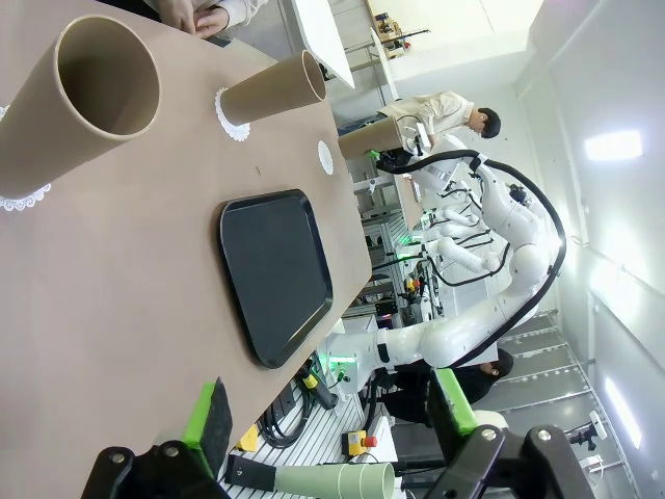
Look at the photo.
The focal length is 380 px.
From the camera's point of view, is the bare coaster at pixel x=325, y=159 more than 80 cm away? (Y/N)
Y
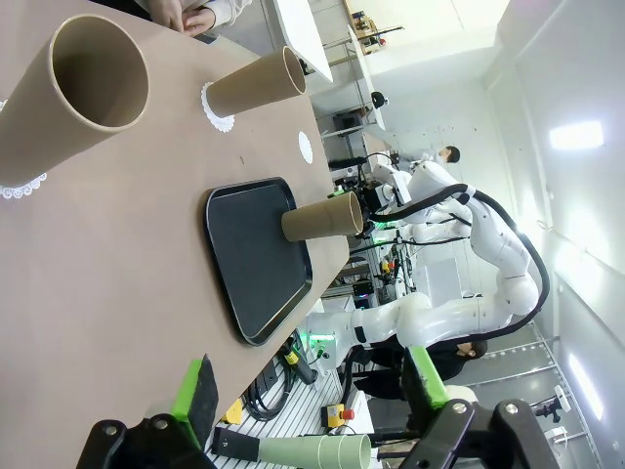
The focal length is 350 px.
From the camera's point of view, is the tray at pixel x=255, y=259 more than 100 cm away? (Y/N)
N
